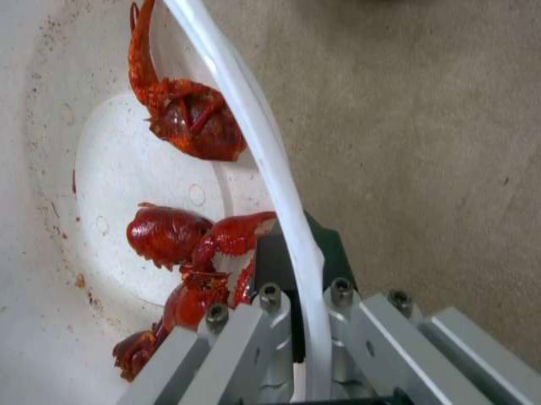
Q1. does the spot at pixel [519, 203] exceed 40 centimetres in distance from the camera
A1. Yes.

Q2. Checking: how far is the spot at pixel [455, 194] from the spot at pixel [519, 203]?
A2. About 11.4 centimetres.

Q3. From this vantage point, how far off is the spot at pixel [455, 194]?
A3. About 63.2 centimetres.

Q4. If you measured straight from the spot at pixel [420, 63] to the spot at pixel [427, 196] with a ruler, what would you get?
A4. About 23.3 centimetres.

